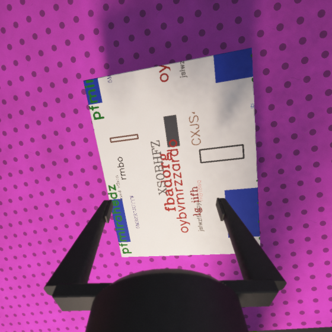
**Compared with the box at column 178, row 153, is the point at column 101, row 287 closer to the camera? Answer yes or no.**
yes

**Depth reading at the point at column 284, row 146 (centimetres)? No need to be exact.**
From the viewpoint of this photo, the point at column 284, row 146 is 23 cm away.

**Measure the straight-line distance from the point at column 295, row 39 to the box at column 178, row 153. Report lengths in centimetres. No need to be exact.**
A string stretched from the point at column 295, row 39 to the box at column 178, row 153 would measure 17 cm.

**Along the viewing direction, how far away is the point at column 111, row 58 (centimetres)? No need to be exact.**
The depth of the point at column 111, row 58 is 24 cm.

